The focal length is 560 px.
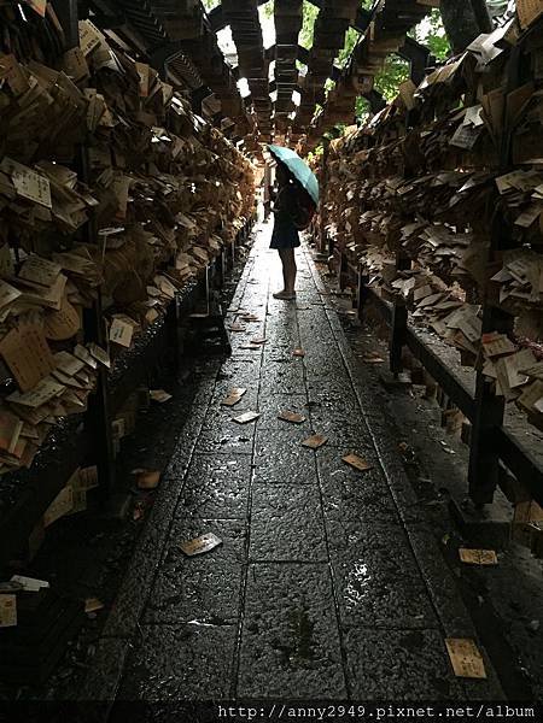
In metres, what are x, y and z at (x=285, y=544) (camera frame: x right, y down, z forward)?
(0.07, 0.90, 2.79)

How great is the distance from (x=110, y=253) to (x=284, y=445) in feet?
5.74

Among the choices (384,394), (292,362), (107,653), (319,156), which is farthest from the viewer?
(319,156)

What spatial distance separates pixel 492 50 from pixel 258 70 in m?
4.27

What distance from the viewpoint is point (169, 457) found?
12.2 feet

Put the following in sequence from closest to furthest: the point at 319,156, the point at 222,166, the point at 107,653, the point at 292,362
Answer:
the point at 107,653
the point at 292,362
the point at 222,166
the point at 319,156

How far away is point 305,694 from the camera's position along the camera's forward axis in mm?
1930

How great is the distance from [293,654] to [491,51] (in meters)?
2.74

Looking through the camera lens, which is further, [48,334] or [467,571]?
[467,571]

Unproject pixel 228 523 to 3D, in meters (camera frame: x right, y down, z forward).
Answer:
(-0.22, 0.85, 2.96)

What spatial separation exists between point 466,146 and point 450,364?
180cm

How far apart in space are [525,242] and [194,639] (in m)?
2.23

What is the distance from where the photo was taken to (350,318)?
784cm

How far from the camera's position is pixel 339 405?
4.66 m

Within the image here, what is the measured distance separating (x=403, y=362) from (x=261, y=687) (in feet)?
12.5

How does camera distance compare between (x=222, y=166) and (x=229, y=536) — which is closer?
(x=229, y=536)

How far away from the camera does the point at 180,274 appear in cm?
471

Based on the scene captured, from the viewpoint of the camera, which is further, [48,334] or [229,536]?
[229,536]

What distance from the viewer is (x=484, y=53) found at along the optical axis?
8.76ft

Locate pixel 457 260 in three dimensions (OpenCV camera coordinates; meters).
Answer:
(1.00, -0.54, 3.02)

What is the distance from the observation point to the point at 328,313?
26.4ft

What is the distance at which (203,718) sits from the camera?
184cm

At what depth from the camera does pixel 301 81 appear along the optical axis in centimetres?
779
